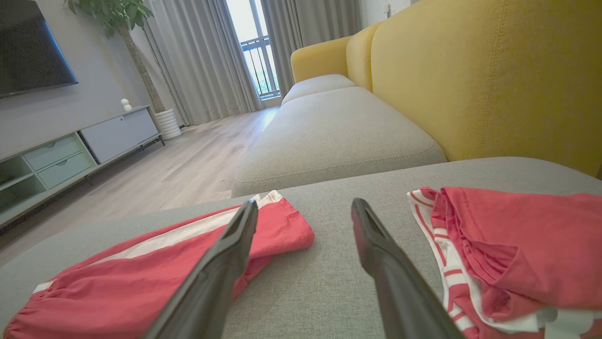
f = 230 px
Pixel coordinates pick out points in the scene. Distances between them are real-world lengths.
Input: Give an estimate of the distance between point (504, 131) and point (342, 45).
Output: 2.33 m
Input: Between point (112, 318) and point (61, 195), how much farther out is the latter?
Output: 1.76 m
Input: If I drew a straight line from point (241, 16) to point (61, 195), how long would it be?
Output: 3.05 m
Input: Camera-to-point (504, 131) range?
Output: 0.45 m
